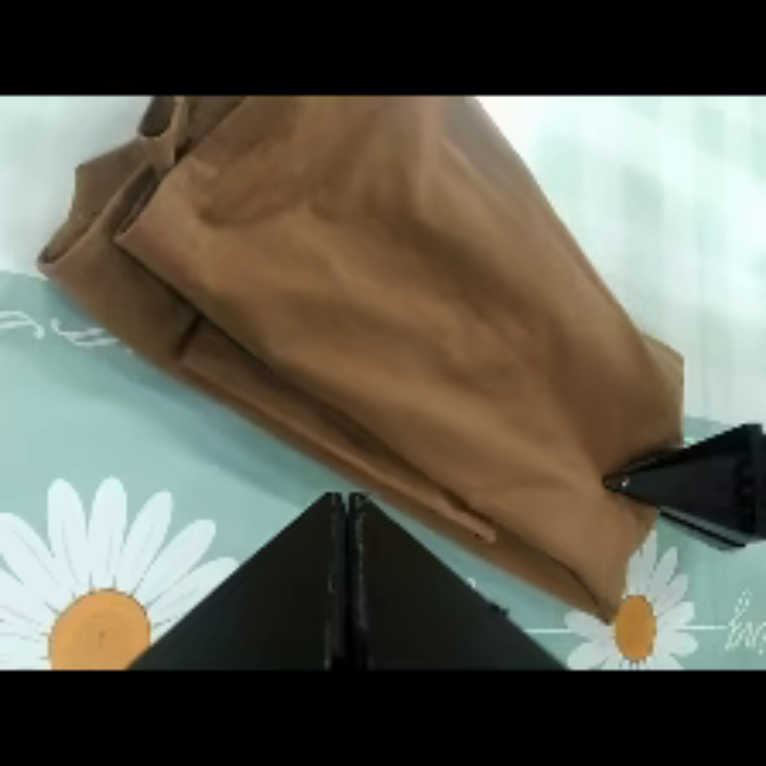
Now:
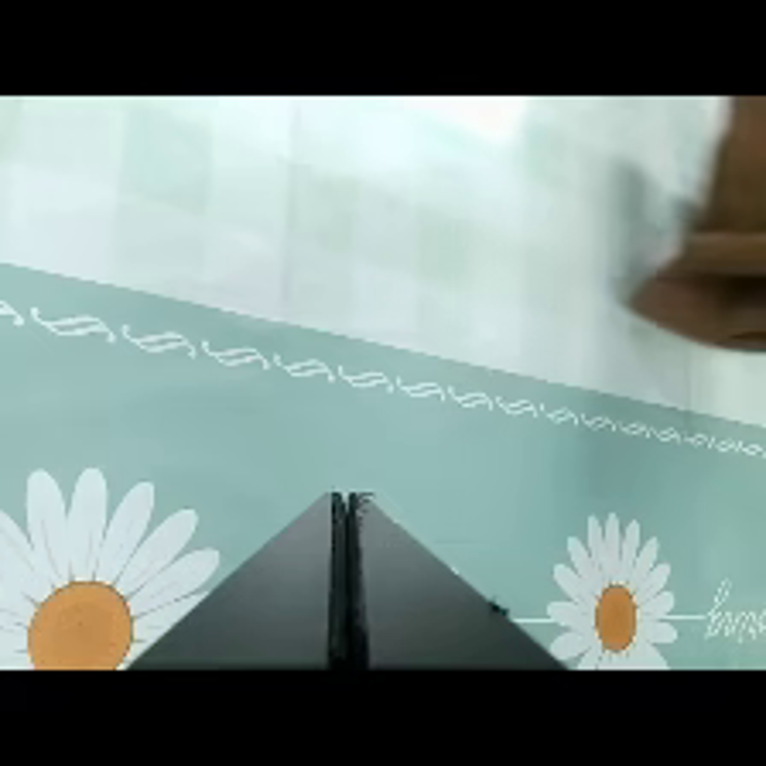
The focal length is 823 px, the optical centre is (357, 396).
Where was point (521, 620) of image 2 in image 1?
[537, 630]
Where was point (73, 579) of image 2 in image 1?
[93, 588]
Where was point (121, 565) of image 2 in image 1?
[141, 574]
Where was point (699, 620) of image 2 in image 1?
[720, 630]
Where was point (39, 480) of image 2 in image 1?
[60, 490]
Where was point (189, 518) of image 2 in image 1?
[207, 528]
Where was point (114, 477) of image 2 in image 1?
[133, 486]
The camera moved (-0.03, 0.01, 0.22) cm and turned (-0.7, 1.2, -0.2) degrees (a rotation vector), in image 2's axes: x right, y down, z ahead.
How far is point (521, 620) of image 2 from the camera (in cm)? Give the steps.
Same point in image 1: (537, 630)
Lens distortion: small
Corrected for the turn = (537, 630) rotated by (0.7, -1.2, 0.2) degrees = (518, 619)
Disparity in x = 518 − 521 = -3 px, too small to triangulate
Depth ≈ 43.9 cm
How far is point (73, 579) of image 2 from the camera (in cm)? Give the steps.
Same point in image 1: (93, 588)
Lens distortion: small
Corrected for the turn = (93, 588) rotated by (0.7, -1.2, 0.2) degrees = (74, 578)
Disparity in x = 74 − 73 = 1 px, too small to triangulate
Depth ≈ 30.2 cm
